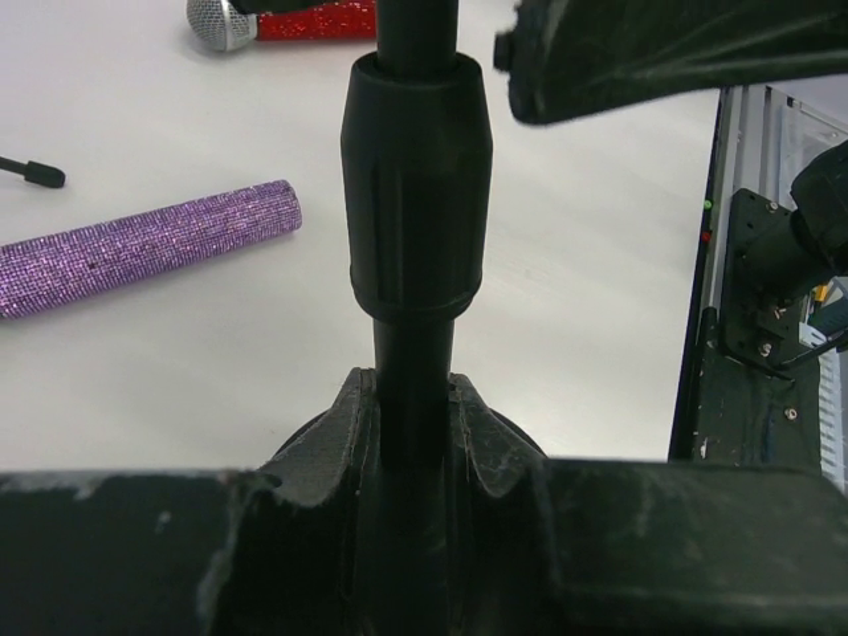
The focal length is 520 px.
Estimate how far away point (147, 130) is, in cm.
38.7
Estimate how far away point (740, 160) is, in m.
0.55
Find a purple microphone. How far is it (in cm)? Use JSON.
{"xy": [146, 245], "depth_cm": 31.2}
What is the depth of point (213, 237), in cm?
33.3
